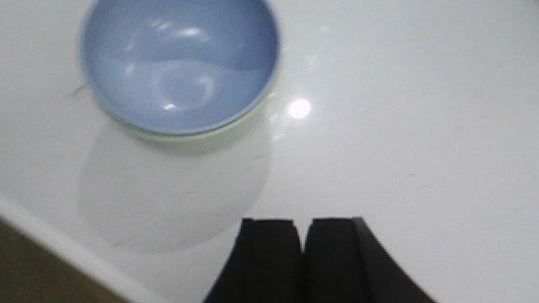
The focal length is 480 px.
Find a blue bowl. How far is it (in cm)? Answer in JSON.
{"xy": [180, 46], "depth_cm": 39.2}
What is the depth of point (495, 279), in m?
0.338
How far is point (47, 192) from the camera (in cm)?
35.2
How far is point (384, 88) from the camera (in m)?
0.418
